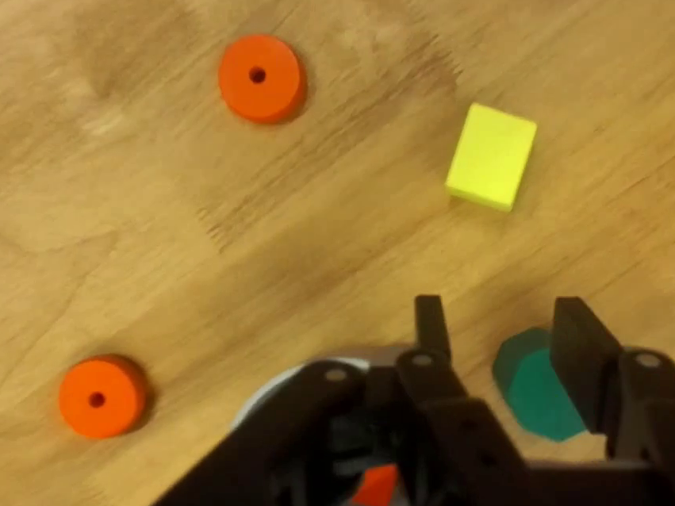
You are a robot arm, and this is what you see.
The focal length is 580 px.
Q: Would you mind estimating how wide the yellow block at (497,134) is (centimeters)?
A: My estimate is 2.8 centimeters.
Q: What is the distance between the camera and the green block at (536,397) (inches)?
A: It's roughly 8.9 inches from the lens.
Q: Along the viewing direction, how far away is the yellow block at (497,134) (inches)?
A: About 9.1 inches.
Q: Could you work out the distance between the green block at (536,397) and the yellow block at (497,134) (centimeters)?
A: roughly 10.5 centimeters
